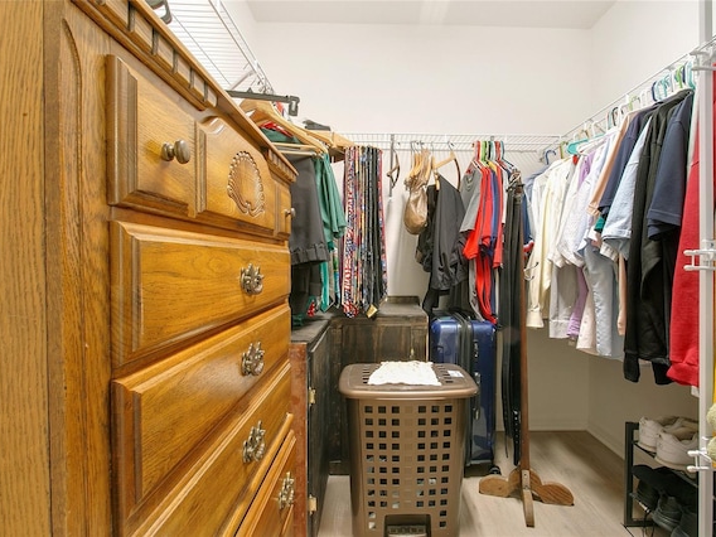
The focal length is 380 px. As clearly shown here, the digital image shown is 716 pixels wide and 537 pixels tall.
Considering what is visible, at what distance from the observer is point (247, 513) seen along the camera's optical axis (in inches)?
23.3

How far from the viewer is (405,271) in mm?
2357

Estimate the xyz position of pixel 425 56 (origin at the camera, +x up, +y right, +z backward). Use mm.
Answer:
(1338, 426, -2359)

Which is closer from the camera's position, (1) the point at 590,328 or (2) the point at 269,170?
(2) the point at 269,170

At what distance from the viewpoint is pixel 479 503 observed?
1635 millimetres

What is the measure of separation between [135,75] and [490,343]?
189cm

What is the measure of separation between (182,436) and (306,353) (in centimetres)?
74

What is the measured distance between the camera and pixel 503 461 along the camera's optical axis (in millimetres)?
2012

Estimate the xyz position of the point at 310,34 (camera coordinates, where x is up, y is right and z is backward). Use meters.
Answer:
(1.45, -0.29, -2.34)

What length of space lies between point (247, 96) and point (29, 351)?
120 cm

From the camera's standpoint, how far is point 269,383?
0.74 m

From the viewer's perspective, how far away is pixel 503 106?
2.37 m

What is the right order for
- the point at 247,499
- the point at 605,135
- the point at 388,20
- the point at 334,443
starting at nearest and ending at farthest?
the point at 247,499 < the point at 605,135 < the point at 334,443 < the point at 388,20

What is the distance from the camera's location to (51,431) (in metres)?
0.27

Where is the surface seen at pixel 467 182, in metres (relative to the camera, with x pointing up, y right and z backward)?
(0.48, 0.61, -2.08)

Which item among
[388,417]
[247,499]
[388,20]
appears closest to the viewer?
[247,499]

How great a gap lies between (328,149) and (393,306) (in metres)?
0.97

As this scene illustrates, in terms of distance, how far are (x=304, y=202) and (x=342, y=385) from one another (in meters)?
0.65

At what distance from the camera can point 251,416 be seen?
0.62m

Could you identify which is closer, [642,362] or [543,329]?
[642,362]

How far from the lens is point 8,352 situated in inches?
10.5

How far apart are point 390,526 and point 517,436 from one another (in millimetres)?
792
